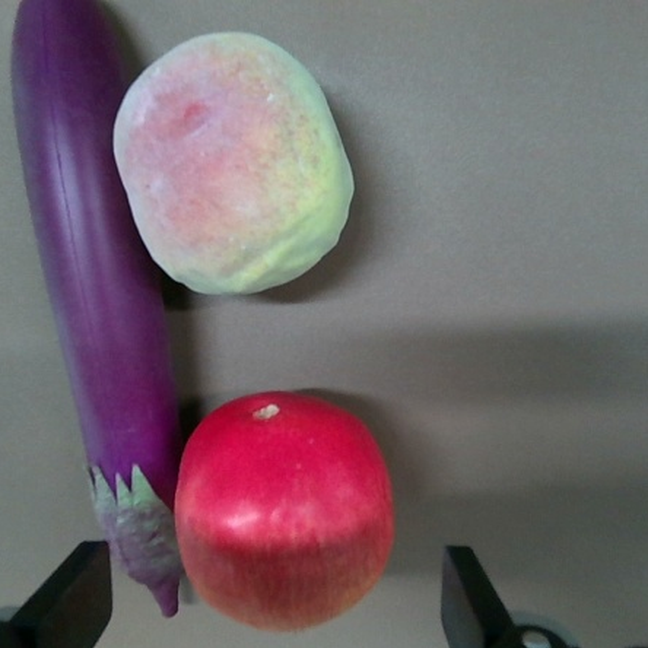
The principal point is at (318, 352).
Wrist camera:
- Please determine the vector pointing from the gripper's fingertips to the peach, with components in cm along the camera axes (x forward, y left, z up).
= (-1.2, 1.2, 10.9)
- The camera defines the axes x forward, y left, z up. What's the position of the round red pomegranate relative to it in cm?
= (16.3, 1.0, -4.2)
